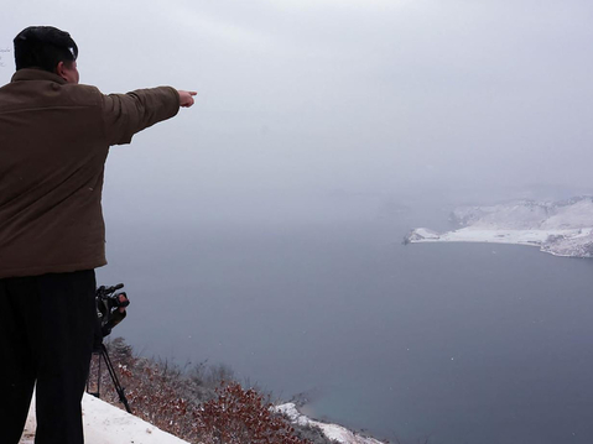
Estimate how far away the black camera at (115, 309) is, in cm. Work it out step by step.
Edges: (100, 285), (108, 335)
Real size ≈ 25.4 cm
Size in pixels = √((108 − 100)² + (335 − 285)²) = 51 px
Focal length ≈ 600 px
Distance from the camera = focal length × real size ÷ size in pixels = 600 × 25.4 ÷ 51 = 298.8 cm
